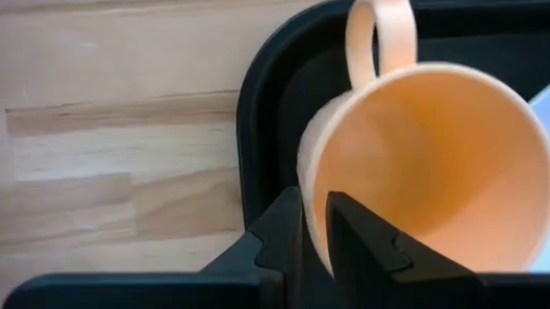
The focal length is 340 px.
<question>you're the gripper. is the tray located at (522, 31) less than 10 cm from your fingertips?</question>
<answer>no</answer>
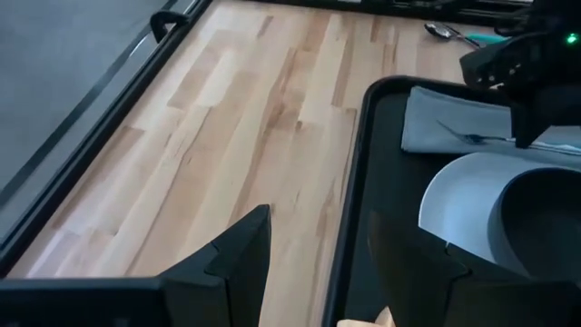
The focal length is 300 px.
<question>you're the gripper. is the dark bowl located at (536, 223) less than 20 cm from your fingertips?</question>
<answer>no</answer>
